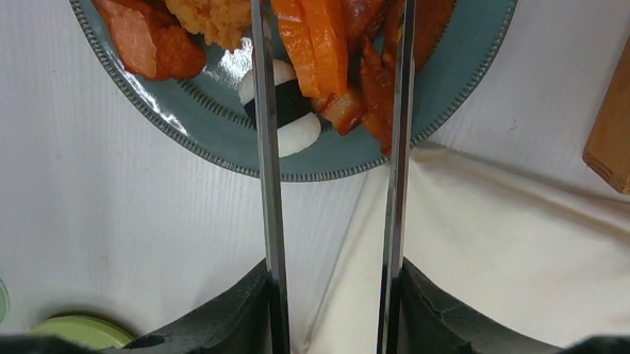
With pixel x growing to the right, is the x of the lime-green lid at (93,333) minus the x of the food at (299,131) negative or positive?
Answer: Negative
Taking the top-left corner as the origin, which would have the minimum y pixel coordinate, the lime-green lid at (93,333) or the food at (299,131)?
Answer: The food
If a waterline drawn on the image rose steadily from its bottom edge, which of the lime-green lid at (93,333) or the food at (299,131) would it reach last?
Answer: The food
Suppose two grippers wait at opposite side edges of the image. Which one, left or right, has the shorter reach to the lime-green lid at (93,333)?
Answer: Left
Flicking between left and right images of a stereo camera here, which would appear to jump more: the food at (299,131) or the lime-green lid at (93,333)?
Answer: The food
